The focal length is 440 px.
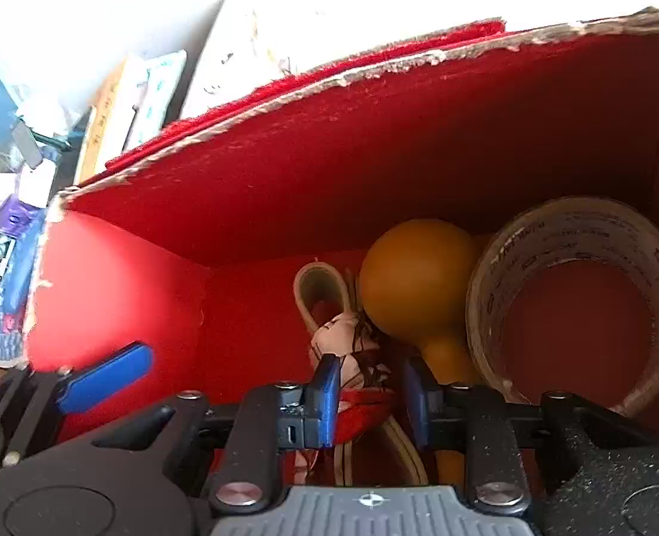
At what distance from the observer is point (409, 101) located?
0.365 ft

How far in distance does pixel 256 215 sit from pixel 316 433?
12.1cm

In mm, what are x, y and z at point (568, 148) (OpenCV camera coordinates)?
(73, -37, 118)

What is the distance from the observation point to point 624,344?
0.466 ft

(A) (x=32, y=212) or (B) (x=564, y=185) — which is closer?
(B) (x=564, y=185)

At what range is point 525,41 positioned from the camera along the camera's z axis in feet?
0.277

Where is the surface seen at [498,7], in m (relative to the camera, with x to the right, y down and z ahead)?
(0.102, -0.163, 0.225)

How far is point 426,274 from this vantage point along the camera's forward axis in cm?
15.1

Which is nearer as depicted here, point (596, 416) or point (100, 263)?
point (596, 416)

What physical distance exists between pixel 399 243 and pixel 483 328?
0.143 ft

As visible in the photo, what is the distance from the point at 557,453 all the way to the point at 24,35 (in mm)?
723

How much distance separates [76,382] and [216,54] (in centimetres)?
33.4

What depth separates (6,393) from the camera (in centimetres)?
13.9

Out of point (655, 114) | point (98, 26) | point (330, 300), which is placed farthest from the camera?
point (98, 26)

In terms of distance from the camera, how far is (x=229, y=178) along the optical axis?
163 mm

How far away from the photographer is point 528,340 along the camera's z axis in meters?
0.164

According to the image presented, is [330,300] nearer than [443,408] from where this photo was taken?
No

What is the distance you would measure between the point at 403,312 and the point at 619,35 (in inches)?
4.44

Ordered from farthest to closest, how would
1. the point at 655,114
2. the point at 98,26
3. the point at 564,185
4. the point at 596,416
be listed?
the point at 98,26 > the point at 564,185 > the point at 655,114 > the point at 596,416

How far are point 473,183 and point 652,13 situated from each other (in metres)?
0.088

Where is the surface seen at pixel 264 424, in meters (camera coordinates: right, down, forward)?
(-0.012, 0.029, 0.078)

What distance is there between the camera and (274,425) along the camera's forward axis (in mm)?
78

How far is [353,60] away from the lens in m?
0.107
